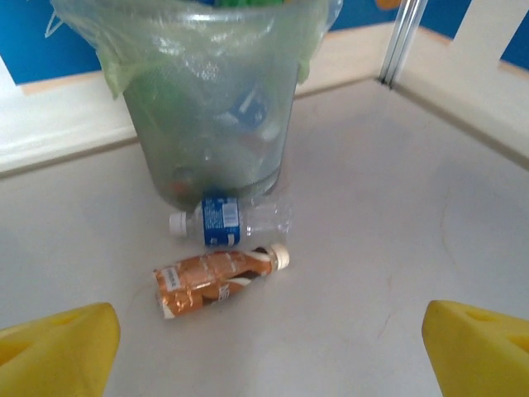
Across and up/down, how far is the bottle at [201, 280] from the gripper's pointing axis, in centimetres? You'd move 7.1 centimetres left and 15.8 centimetres down.
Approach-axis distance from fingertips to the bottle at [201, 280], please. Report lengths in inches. 8.1 inches or so.
